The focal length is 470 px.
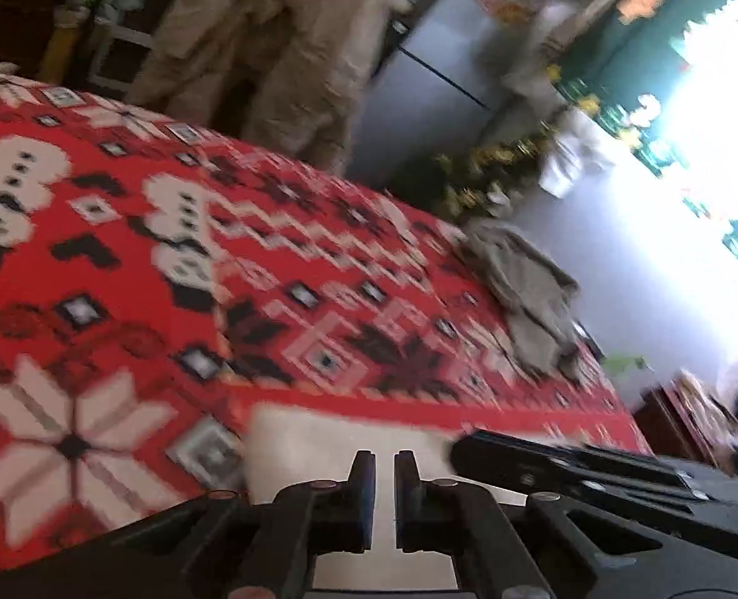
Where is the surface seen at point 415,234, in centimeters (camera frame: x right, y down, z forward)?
(5.3, -7.5, 53.2)

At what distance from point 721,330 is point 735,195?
35.2 cm

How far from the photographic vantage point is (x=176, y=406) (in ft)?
0.651

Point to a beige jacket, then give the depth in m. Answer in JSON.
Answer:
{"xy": [266, 45], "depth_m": 0.939}

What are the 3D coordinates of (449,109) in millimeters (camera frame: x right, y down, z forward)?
(292, -722, 1630)

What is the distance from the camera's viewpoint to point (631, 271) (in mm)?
1209

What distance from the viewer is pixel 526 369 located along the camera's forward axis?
44.2cm

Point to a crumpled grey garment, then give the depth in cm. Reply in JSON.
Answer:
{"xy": [528, 301], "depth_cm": 51.2}

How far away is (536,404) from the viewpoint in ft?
1.320

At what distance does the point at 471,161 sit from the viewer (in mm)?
1572

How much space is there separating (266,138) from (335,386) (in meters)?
0.916

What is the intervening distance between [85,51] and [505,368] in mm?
1548

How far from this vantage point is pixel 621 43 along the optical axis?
1.153m

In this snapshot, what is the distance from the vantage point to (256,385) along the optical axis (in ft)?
0.781

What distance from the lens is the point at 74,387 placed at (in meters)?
0.171

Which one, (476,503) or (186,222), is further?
(186,222)

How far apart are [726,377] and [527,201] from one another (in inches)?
35.84

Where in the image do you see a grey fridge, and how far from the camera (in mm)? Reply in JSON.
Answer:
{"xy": [441, 45], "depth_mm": 1432}

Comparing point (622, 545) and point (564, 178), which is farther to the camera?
point (564, 178)

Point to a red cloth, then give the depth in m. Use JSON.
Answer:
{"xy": [98, 270], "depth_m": 0.225}

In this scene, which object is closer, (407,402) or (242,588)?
(242,588)
